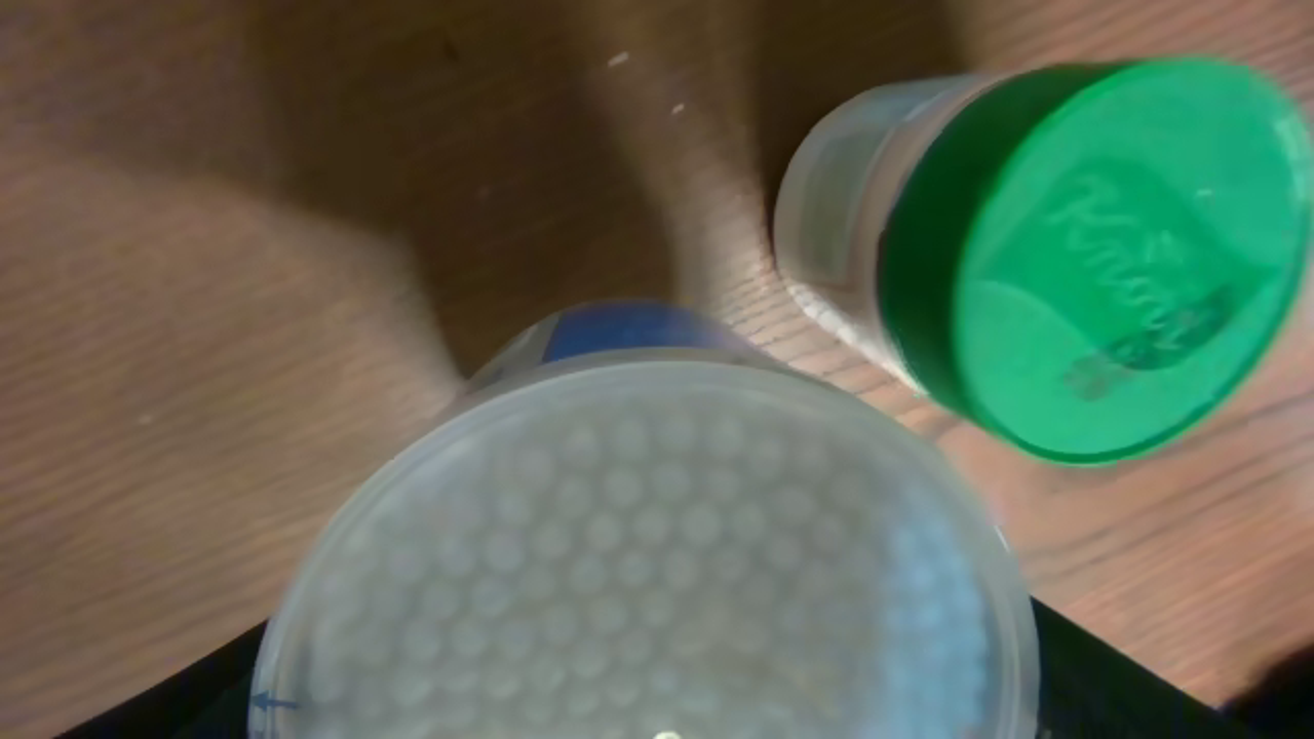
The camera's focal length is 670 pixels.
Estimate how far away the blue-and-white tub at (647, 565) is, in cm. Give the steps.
True span ≈ 6.9 cm
Edge pixels: (331, 521), (992, 521)
Span in pixels = 992 - 331 = 661 px
Distance from the camera = focal length · true span / span in pixels = 670 · 6.9 / 661 = 7.0 cm
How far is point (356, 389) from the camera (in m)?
0.169
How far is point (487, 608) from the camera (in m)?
0.068
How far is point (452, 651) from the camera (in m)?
0.068
